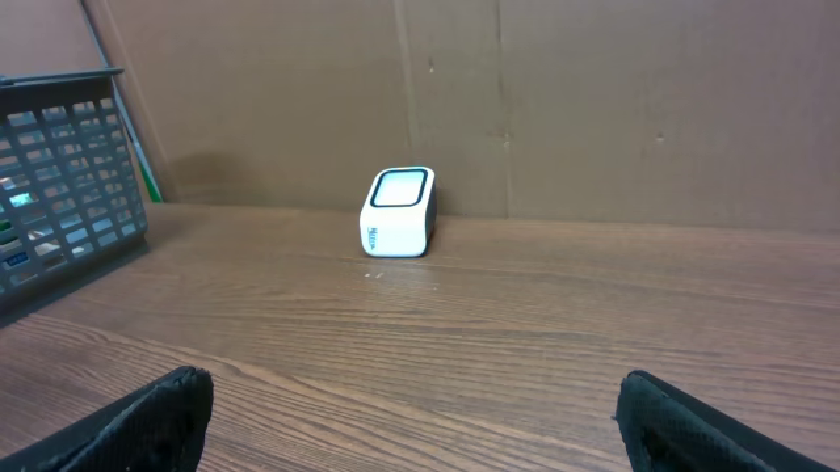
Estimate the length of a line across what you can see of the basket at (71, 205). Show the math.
Physical size ≈ 26.2 cm
Edges: (73, 74), (73, 269)
Apparent size = 269 - 74 = 195 px
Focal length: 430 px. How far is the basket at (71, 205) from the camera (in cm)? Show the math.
Distance = focal length · physical size / apparent size = 430 · 26.2 / 195 = 57.8 cm
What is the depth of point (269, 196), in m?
0.845
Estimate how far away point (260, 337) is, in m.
0.445
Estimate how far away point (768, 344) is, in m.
0.346
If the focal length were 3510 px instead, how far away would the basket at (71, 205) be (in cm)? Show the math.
Distance = focal length · physical size / apparent size = 3510 · 26.2 / 195 = 471.6 cm
